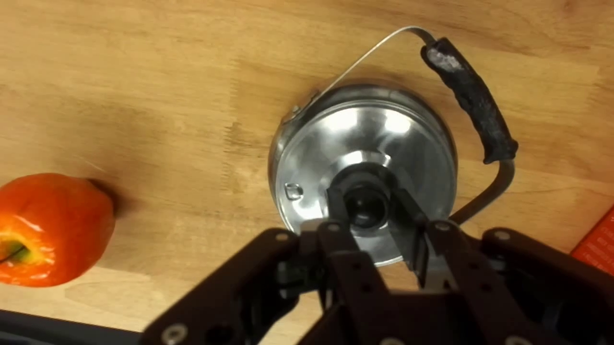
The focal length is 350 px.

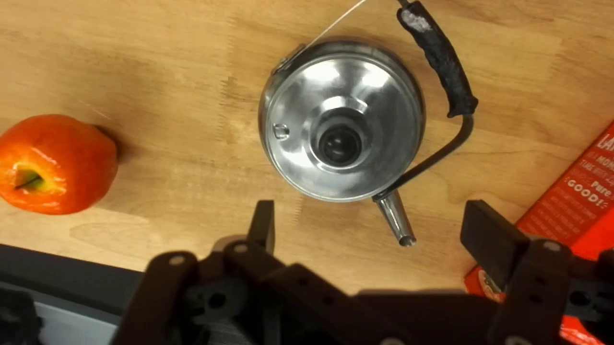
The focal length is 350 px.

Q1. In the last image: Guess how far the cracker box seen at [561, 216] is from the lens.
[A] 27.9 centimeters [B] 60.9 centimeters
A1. [A]

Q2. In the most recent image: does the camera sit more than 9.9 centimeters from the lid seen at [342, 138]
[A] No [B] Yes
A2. [B]

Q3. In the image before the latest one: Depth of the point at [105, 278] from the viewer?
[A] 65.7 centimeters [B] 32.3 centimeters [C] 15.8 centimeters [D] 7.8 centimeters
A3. [B]

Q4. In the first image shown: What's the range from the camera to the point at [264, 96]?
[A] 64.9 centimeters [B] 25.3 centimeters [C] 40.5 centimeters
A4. [B]

